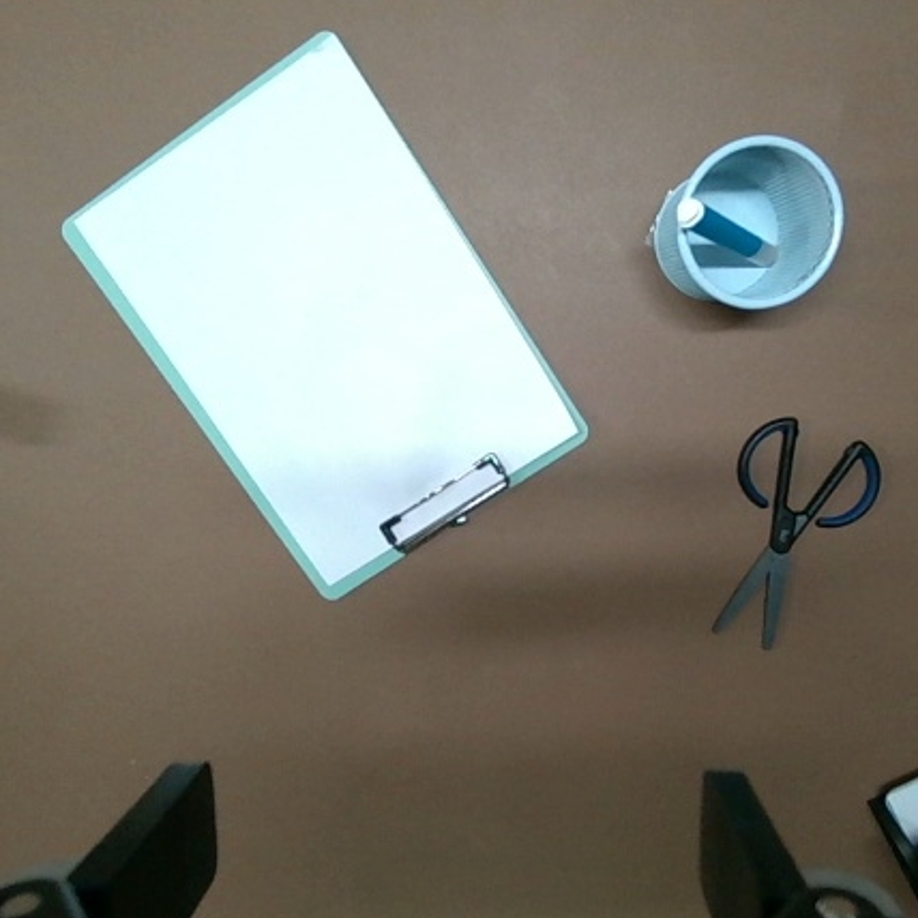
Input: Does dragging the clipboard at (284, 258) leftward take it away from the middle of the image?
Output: Yes.
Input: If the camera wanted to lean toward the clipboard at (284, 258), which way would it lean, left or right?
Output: Left.
